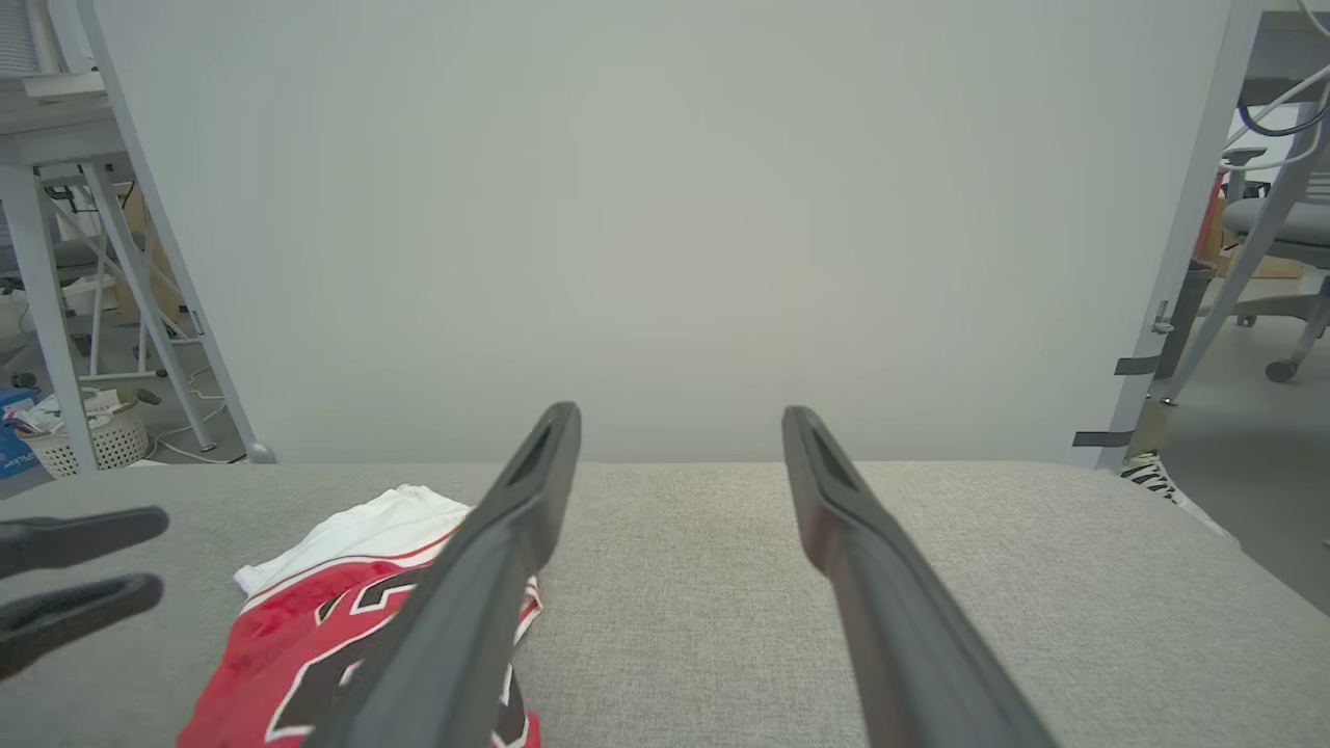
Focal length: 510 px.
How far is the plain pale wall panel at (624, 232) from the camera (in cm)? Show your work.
Physical size ≈ 115.2 cm
Edge pixels: (176, 232), (1170, 232)
Size in the image = 1170 - 176 = 994 px
Distance from the camera = focal length * physical size / size in the image = 510 * 115.2 / 994 = 59.1 cm
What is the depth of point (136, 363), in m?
1.927
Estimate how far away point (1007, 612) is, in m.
0.276
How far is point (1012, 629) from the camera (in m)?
0.266
